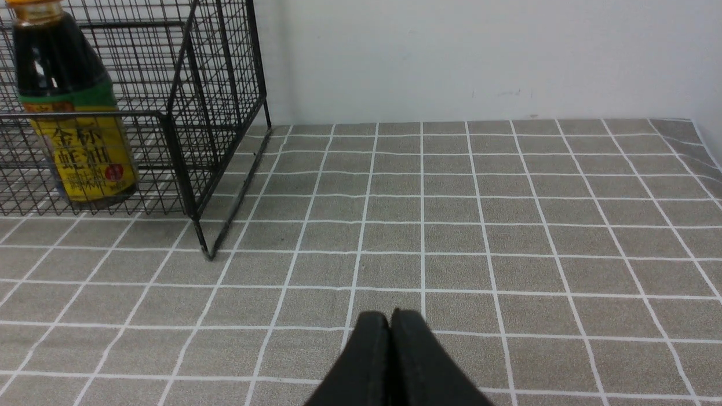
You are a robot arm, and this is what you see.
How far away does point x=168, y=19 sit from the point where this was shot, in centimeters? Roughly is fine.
55cm

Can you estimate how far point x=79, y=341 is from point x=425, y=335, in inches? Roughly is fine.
12in

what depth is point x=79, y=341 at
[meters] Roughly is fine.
0.34m

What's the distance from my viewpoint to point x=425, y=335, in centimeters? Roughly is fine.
10cm

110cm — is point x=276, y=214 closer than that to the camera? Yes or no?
yes

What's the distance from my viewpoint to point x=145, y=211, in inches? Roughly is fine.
18in

